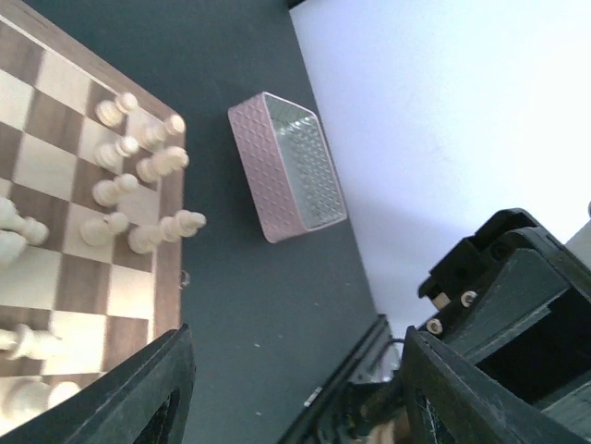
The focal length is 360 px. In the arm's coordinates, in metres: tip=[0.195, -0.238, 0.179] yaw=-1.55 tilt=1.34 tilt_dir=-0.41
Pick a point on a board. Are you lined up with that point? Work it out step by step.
Board: pixel (107, 298)
Where the gripper would land if it went straight down: (2, 400)
Gap right in the picture ~ 0.029 m
Gap up in the picture ~ 0.059 m
Picture right, in the arm's axes = (cos(yaw), sin(yaw)) = (cos(-1.55), sin(-1.55)) = (0.021, -1.000)
Picture up, in the arm's axes = (-sin(yaw), cos(yaw)) = (1.000, 0.021)
Move = gap right * picture right + gap up * picture up = 0.029 * (0.021, -1.000) + 0.059 * (1.000, 0.021) = (0.060, -0.028) m
Goal = tip + move = (0.195, -0.238) + (0.060, -0.028) = (0.255, -0.266) m
Length of the move = sqrt(0.060**2 + (-0.028)**2) = 0.066 m
Lined up (within 0.02 m)? 0.066 >= 0.02, so no
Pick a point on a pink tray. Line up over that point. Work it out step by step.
Pink tray: pixel (288, 189)
Where the gripper would land if it went straight down: (2, 400)
Gap right in the picture ~ 0.173 m
Gap up in the picture ~ 0.245 m
Picture right, in the arm's axes = (cos(yaw), sin(yaw)) = (cos(-1.55), sin(-1.55)) = (0.021, -1.000)
Picture up, in the arm's axes = (-sin(yaw), cos(yaw)) = (1.000, 0.021)
Move = gap right * picture right + gap up * picture up = 0.173 * (0.021, -1.000) + 0.245 * (1.000, 0.021) = (0.249, -0.168) m
Goal = tip + move = (0.195, -0.238) + (0.249, -0.168) = (0.444, -0.406) m
Length of the move = sqrt(0.249**2 + (-0.168)**2) = 0.300 m
Lined up before the move (within 0.02 m)? 0.300 >= 0.02, so no
